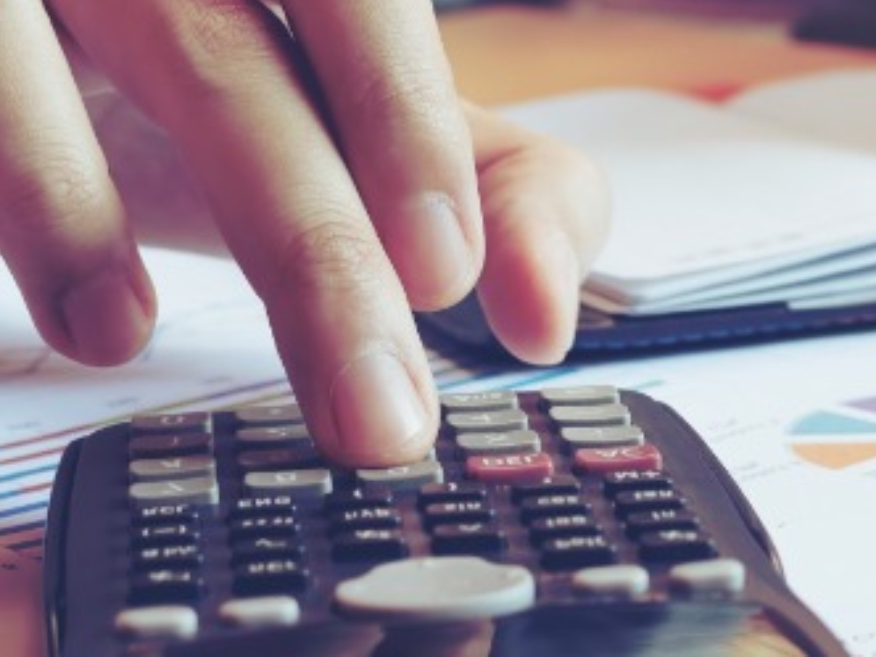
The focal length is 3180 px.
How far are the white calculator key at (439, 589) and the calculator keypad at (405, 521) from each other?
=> 2 cm
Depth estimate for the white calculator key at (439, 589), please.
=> 35 cm
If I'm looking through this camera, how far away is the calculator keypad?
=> 36 cm
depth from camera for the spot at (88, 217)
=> 39 cm
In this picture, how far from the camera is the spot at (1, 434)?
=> 43 cm
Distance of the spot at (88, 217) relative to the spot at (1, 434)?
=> 5 cm
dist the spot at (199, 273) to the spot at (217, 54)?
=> 11 cm
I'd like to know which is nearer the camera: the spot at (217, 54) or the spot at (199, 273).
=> The spot at (217, 54)
